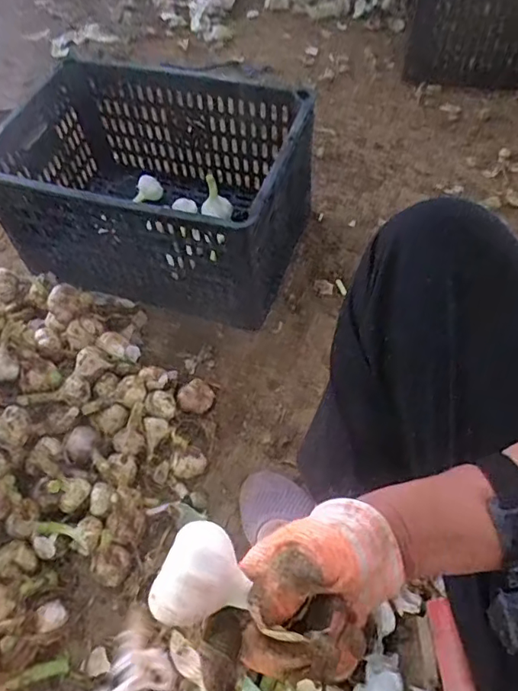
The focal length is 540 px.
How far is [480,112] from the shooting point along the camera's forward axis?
3.778 feet

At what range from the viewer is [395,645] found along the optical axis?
22.91 inches

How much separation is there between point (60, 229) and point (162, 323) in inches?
8.41

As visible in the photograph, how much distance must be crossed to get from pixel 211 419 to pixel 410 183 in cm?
62.0

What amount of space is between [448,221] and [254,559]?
0.924 ft

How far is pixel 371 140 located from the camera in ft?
3.704

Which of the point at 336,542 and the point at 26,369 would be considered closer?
the point at 336,542

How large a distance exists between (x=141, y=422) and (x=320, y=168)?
24.56 inches

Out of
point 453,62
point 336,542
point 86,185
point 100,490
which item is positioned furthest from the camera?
point 453,62

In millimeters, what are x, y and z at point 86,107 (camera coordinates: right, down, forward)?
(-302, -415, 943)

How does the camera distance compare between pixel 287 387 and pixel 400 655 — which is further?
pixel 287 387

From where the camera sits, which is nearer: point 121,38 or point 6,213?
point 6,213

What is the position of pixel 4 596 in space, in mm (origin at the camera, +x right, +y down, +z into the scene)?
(-297, 293, 611)

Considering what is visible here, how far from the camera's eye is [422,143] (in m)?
1.114

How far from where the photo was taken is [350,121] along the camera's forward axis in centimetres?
117.2

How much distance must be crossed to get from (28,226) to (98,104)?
265 millimetres

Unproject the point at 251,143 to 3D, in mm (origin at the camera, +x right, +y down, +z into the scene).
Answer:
(-13, -338, 906)

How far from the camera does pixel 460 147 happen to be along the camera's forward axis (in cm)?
110.4

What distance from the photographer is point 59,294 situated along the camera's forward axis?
811mm

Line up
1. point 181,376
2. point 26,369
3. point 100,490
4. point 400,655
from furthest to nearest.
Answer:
point 181,376 → point 26,369 → point 100,490 → point 400,655

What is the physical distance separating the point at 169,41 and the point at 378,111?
1.832 ft

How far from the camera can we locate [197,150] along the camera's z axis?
0.957m

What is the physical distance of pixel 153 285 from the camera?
0.866 m
